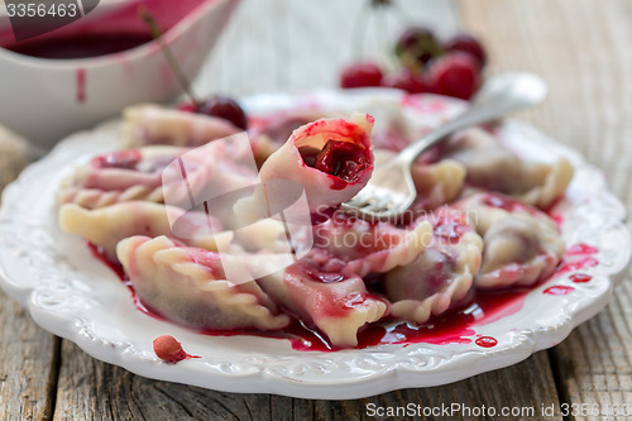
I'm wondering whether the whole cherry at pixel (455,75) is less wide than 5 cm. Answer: Yes.
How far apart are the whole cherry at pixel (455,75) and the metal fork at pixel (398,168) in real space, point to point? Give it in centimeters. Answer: 13.1 cm.
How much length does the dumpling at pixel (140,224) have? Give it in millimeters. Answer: 67 mm.
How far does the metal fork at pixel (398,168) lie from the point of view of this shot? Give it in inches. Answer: 19.3 in.
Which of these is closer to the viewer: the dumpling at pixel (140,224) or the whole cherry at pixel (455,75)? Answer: The dumpling.
